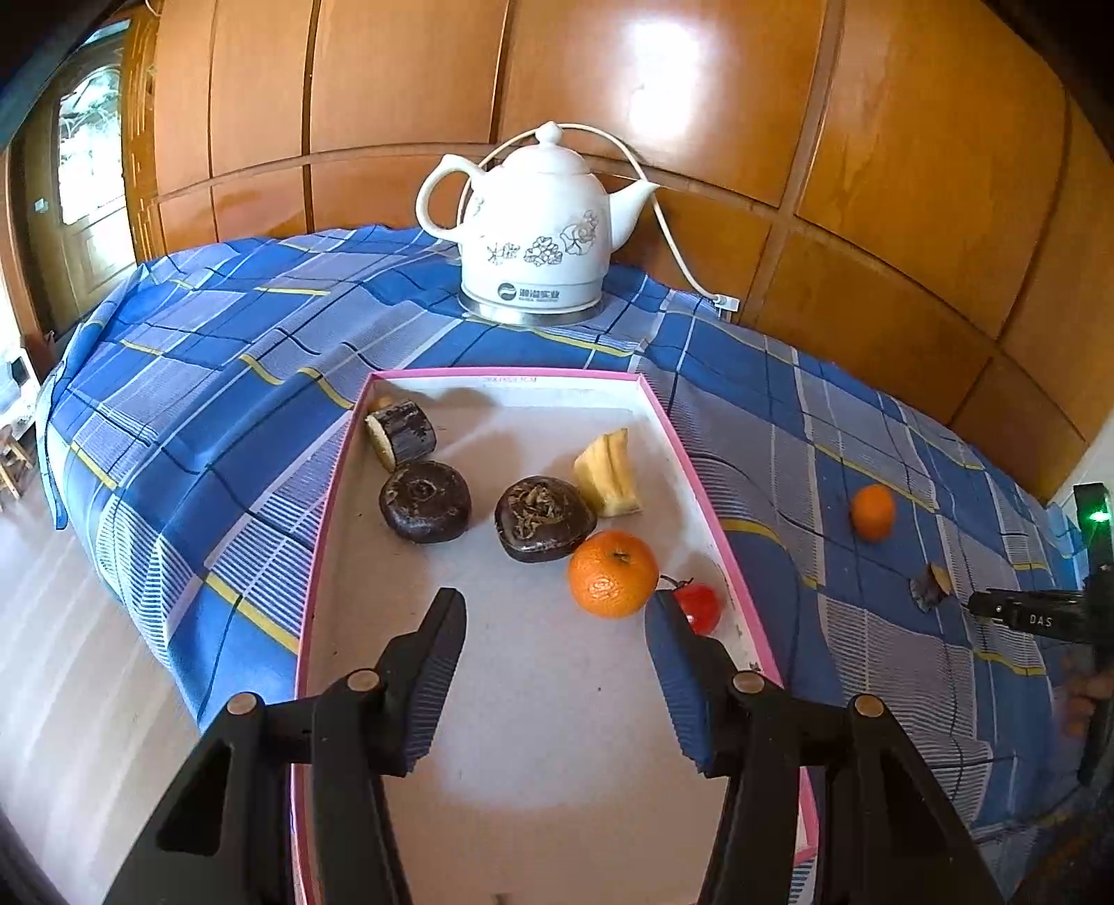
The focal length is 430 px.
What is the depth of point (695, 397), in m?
0.322
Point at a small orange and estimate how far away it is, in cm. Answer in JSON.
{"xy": [613, 570], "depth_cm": 17.3}
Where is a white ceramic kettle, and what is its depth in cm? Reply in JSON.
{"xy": [539, 234], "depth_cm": 32.5}
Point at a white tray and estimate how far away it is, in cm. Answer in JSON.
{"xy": [555, 787], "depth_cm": 13.8}
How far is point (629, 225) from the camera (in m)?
0.361
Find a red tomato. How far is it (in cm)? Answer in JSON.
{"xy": [697, 601], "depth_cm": 18.1}
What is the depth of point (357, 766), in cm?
5.2
